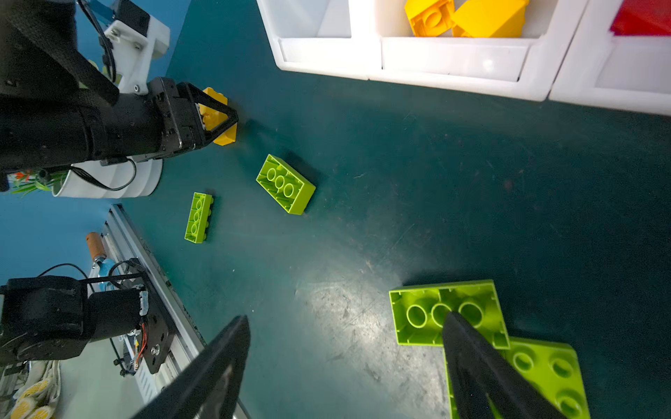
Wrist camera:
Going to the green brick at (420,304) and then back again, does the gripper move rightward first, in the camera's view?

Yes.

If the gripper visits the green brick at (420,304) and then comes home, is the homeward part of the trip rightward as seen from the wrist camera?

No.

